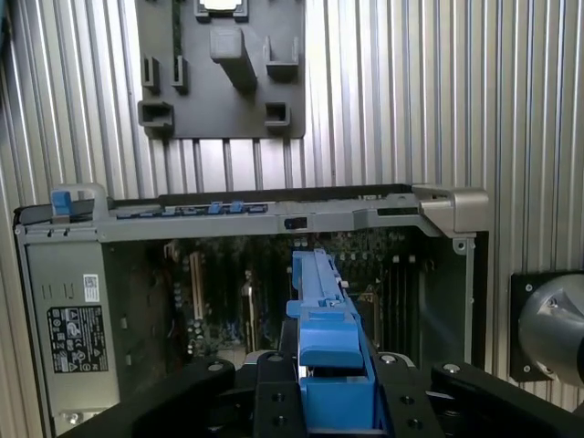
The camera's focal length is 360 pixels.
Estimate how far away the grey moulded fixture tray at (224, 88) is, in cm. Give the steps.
True size ≈ 19.5 cm
Edge pixels: (141, 69), (304, 69)
Size in pixels = 304 − 141 = 163 px
Distance from the camera = focal length × true size ÷ size in pixels = 360 × 19.5 ÷ 163 = 43.1 cm
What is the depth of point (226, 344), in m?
0.487
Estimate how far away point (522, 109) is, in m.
0.465
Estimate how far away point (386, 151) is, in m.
0.469
